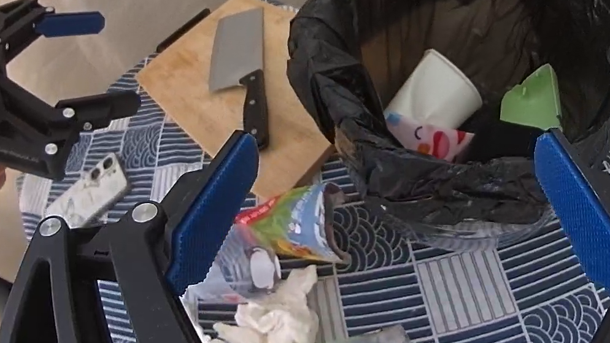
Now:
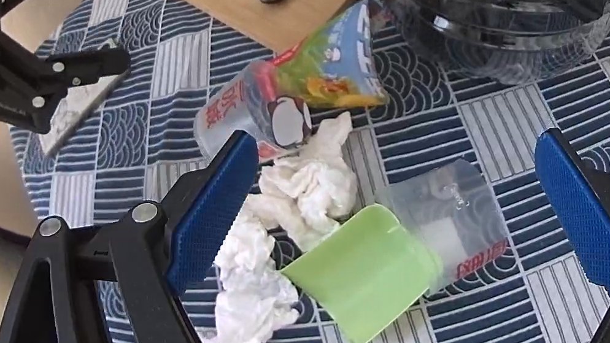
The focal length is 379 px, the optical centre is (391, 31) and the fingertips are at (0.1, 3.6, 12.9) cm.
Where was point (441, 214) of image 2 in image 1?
out of view
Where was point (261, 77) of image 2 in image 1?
[239, 227]
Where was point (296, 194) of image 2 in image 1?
[265, 330]
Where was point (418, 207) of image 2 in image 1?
out of view
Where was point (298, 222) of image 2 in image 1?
out of view
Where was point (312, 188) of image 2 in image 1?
[278, 328]
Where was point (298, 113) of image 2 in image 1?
[270, 263]
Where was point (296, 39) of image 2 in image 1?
[273, 192]
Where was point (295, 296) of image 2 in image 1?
out of view
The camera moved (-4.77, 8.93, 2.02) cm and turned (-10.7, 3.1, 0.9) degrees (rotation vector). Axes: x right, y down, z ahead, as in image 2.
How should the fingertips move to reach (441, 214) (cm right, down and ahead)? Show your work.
Same point in image 1: out of view, so can't triangulate
Depth ~ 19.0 cm
Right of the camera ~ 2.8 cm
Down from the camera ~ 10.1 cm
Offset = (right, down, depth) - fingertips = (2.8, 10.1, 19.0) - (0.1, 3.6, 12.9) = (2.7, 6.5, 6.1) cm
If I closed now, would that point be between the fingertips? no
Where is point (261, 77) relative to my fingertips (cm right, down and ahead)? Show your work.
Same point in image 1: (239, 227)
Lens distortion: too large to triangulate
Depth ~ 27.2 cm
Right of the camera ~ -9.8 cm
Down from the camera ~ 3.5 cm
Offset = (right, down, depth) - fingertips = (-9.8, 3.5, 27.2) - (0.1, 3.6, 12.9) = (-9.9, -0.1, 14.3) cm
If I closed now, would that point be between the fingertips? no
